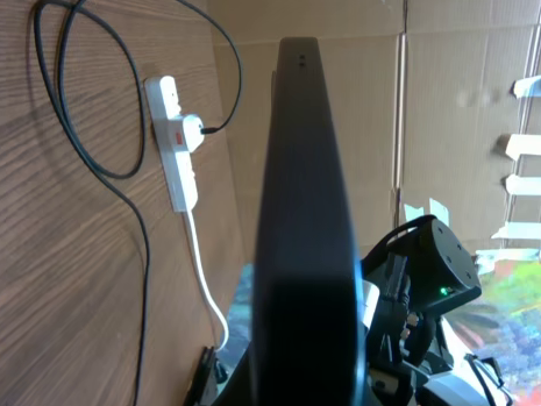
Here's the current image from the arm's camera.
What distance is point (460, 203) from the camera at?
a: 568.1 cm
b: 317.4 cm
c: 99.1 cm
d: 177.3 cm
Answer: c: 99.1 cm
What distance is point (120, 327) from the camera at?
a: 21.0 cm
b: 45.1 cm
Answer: b: 45.1 cm
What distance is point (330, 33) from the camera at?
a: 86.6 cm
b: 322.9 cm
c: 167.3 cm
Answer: a: 86.6 cm
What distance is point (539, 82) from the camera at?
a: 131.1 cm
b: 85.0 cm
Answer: b: 85.0 cm
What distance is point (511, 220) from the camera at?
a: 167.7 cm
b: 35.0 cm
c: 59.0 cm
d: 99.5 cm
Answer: d: 99.5 cm
